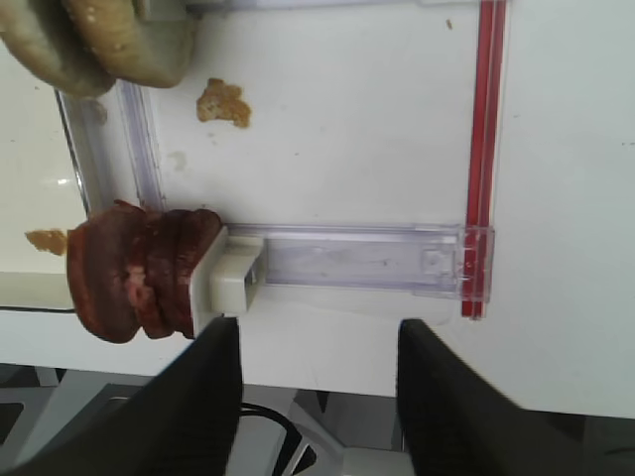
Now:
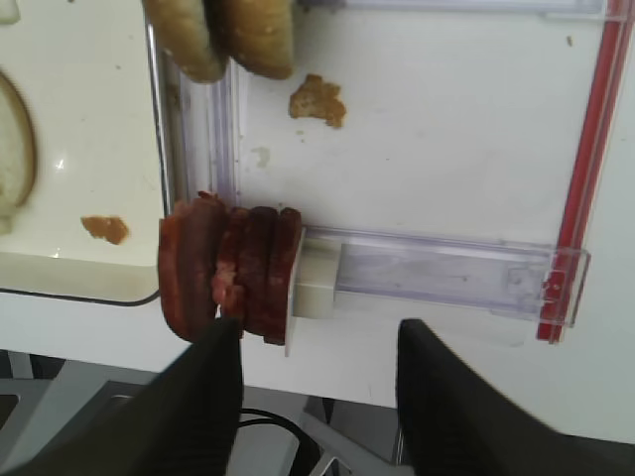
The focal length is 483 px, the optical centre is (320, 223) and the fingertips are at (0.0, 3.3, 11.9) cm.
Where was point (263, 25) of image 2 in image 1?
[111, 42]
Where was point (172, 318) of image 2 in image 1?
[86, 321]
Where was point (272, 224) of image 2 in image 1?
[179, 226]
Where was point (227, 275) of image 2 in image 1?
[137, 277]
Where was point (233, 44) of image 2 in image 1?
[99, 61]
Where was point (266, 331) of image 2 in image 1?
[182, 328]
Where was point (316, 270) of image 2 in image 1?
[229, 266]
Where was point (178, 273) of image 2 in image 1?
[86, 279]
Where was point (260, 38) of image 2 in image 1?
[115, 54]
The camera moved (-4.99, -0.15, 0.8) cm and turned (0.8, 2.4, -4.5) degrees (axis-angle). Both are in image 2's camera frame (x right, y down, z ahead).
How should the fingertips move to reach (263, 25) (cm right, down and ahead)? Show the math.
In image 1: (111, 42)
Lens distortion: small
With the camera's turn undone = (111, 42) rotated by (-0.8, -2.4, 4.5) degrees = (103, 30)
Parallax in x = 103 - 263 = -160 px
Pixels from centre = 103 - 320 = -217 px
Depth = (focal length * move right - pixels from centre * move ahead) / parallax = (483 * (-4.99) - (-217) * 0.8) / (-160) = (-2410.17 - (-173.6)) / (-160) = -2236.57 / (-160) = 14.0 cm
Right of the camera = (x - centre x) * depth / focal length = (263 - 320) * 14.0 / 483 = -1.7 cm
Down from the camera = (y - centre y) * depth / focal length = (25 - 223) * 14.0 / 483 = -5.7 cm
From the fingertips = (right, down, depth) - fingertips = (-1.7, -5.7, 14.0) - (0.0, 3.3, 11.9) = (-1.7, -9.0, 2.1) cm
Is that point where the fingertips would close? no
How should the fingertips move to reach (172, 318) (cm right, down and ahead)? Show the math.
In image 1: (86, 321)
Lens distortion: small
With the camera's turn undone = (86, 321) rotated by (-0.8, -2.4, 4.5) degrees = (52, 310)
Parallax in x = 52 - 172 = -120 px
Pixels from centre = 52 - 320 = -268 px
Depth = (focal length * move right - pixels from centre * move ahead) / parallax = (483 * (-4.99) - (-268) * 0.8) / (-120) = (-2410.17 - (-214.4)) / (-120) = -2195.77 / (-120) = 18.3 cm
Right of the camera = (x - centre x) * depth / focal length = (172 - 320) * 18.3 / 483 = -5.6 cm
Down from the camera = (y - centre y) * depth / focal length = (318 - 223) * 18.3 / 483 = 3.6 cm
From the fingertips = (right, down, depth) - fingertips = (-5.6, 3.6, 18.3) - (0.0, 3.3, 11.9) = (-5.6, 0.3, 6.4) cm
Is that point where the fingertips would close? no
